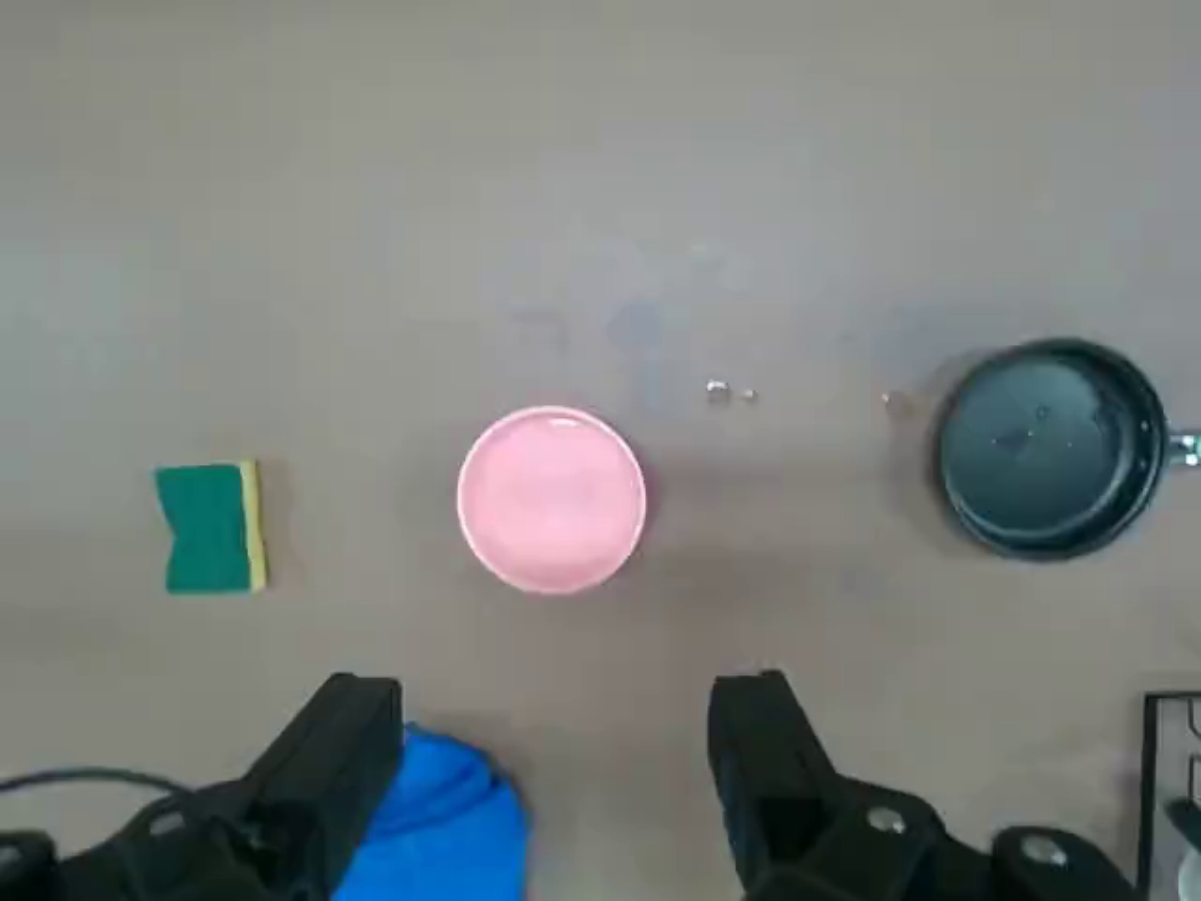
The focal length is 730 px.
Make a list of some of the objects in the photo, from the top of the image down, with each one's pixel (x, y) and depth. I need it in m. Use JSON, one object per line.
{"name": "dark frying pan", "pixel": [1049, 449], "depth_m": 0.544}
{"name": "pink plate", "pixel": [552, 500], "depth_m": 0.550}
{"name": "green and yellow sponge", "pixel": [212, 513], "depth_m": 0.565}
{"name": "blue cloth", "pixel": [449, 826], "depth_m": 0.563}

